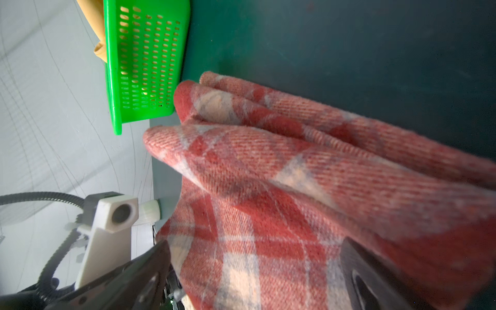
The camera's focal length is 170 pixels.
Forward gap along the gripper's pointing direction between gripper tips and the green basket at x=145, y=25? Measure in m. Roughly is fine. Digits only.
0.20

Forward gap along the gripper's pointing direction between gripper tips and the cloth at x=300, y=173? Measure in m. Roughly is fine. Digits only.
0.01

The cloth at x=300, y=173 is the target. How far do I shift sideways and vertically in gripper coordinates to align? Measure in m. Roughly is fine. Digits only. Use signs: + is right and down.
[0.02, -0.04]

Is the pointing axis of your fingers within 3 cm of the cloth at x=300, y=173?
No.

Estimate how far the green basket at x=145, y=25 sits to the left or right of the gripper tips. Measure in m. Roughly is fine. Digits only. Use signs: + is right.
-0.13

